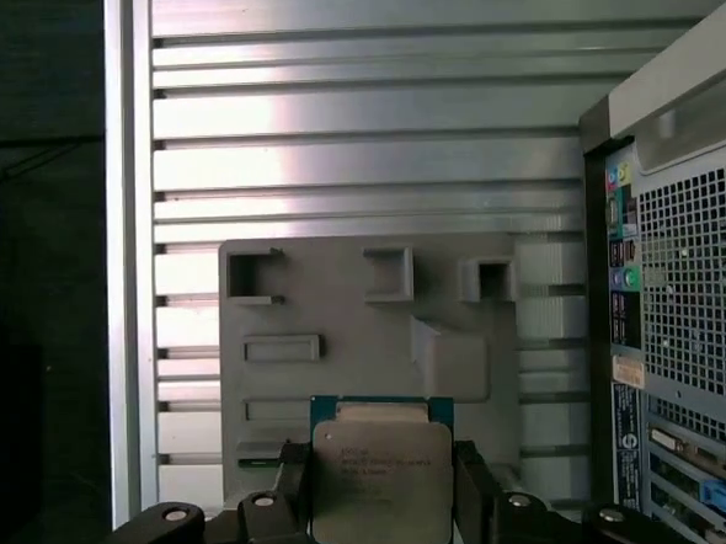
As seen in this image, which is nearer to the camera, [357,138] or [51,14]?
[357,138]

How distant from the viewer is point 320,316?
359 mm

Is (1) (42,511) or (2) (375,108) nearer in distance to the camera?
(2) (375,108)

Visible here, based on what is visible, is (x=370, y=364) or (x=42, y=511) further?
(x=42, y=511)

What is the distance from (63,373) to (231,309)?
43.11 inches

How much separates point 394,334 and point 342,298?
0.046 meters

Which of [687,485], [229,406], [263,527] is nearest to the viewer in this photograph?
[263,527]

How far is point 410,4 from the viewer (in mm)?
370

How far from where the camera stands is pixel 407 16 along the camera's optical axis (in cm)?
37.0

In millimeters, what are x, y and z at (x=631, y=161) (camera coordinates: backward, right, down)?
(-314, 172, -71)

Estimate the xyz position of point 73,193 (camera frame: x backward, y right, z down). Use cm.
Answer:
(-122.2, -74.1, -20.0)

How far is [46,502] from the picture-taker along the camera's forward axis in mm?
1193

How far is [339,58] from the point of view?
37.0cm

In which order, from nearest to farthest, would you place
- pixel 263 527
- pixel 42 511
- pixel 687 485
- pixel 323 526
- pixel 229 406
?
pixel 263 527, pixel 323 526, pixel 687 485, pixel 229 406, pixel 42 511

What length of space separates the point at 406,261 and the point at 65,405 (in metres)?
1.222

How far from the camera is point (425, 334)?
0.924 ft

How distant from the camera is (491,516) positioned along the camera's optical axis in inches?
4.46

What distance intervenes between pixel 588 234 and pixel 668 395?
119 mm

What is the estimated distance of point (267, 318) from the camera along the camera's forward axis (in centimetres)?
35.9

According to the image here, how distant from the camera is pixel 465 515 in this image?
5.16 inches

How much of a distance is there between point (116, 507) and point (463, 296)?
30.5cm

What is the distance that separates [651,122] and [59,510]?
1.466 m

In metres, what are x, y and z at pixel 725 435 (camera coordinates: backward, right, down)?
(-0.241, 0.178, 0.080)
